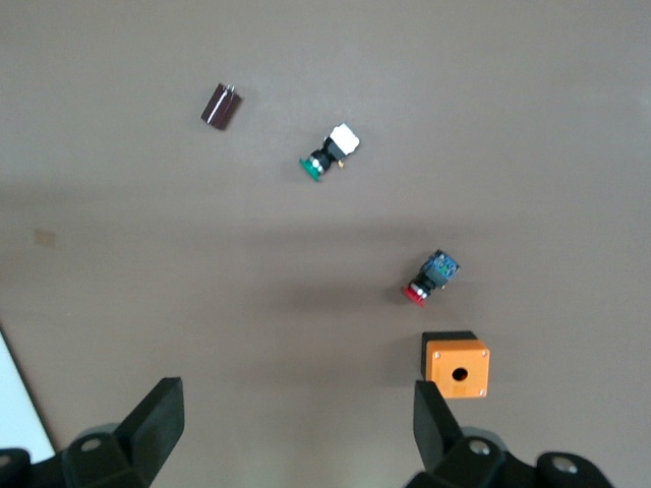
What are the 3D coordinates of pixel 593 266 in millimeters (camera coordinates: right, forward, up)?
(385, 565, -31)

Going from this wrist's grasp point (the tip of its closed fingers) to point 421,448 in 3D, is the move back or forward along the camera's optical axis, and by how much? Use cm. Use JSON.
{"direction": "back", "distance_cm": 2.7}

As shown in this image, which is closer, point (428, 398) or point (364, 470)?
point (428, 398)

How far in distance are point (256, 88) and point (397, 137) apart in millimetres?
196

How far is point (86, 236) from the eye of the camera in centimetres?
55.7

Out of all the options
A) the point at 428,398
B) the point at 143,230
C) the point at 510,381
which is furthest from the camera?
the point at 510,381

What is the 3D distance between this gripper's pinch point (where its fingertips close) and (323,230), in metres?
0.399

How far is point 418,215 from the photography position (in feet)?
1.804

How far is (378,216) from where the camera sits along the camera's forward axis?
1.804 ft

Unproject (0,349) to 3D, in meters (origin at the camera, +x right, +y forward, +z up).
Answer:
(-0.491, 0.585, -0.155)

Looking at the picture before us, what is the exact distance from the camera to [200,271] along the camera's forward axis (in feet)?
1.863

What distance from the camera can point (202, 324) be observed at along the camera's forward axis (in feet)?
1.919

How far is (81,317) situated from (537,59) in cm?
73.3

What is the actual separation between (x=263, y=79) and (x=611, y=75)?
455 mm

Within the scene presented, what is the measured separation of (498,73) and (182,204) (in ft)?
1.507

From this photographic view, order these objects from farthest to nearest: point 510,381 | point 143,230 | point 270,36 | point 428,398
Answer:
point 510,381, point 143,230, point 270,36, point 428,398

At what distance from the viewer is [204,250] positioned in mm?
561

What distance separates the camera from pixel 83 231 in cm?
55.5

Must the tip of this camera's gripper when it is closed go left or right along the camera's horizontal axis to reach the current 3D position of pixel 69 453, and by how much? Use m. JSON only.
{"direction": "left", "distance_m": 0.057}

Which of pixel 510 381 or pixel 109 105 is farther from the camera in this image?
pixel 510 381

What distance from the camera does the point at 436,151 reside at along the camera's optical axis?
53.1 cm

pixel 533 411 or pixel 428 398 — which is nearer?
pixel 428 398

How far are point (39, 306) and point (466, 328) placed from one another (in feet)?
2.089

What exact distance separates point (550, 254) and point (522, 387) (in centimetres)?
21.3

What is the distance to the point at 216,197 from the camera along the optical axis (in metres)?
0.545

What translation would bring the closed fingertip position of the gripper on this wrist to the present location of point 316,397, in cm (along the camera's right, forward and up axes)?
(-0.7, 44.6, -17.6)

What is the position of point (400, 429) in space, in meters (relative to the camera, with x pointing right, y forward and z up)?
(0.114, 0.622, -0.292)
